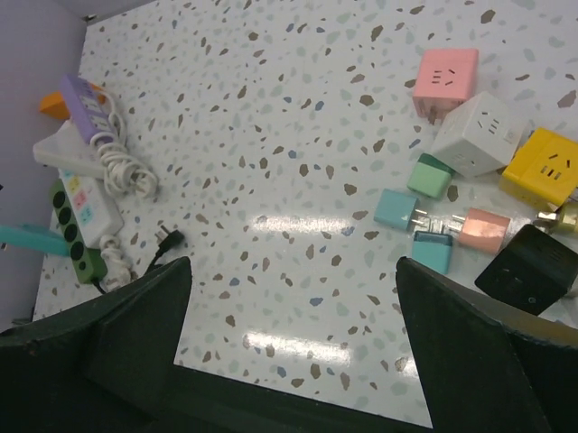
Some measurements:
The green strip at 77,230 — depth?

about 68.4 cm

Quick one: how much further out is the white cube socket at 479,134 than the spot at pixel 46,362?

about 28.3 cm

Estimate the distance between the camera and the black adapter at 528,265.

about 31.2 cm

Compute the depth of the pink cube at 444,76 in camera coordinates.

about 38.8 cm

I need the actual distance from the spot at pixel 180,329 to the black adapter at 528,265, not the on-screen one.

about 30.7 cm

